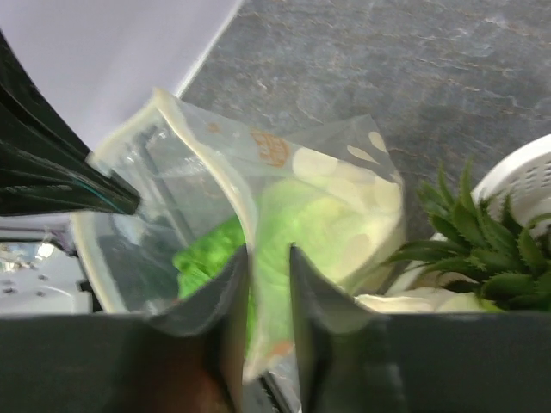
the spot at (457, 255) range from camera (m) = 0.21
closer to viewer the spot at (55, 53) vs the spot at (451, 109) = spot at (451, 109)
estimated depth of the spot at (516, 365) (m) = 0.03
depth reading for the spot at (347, 108) (m) = 0.38
farther from viewpoint the spot at (86, 103) vs the spot at (106, 173) = spot at (86, 103)
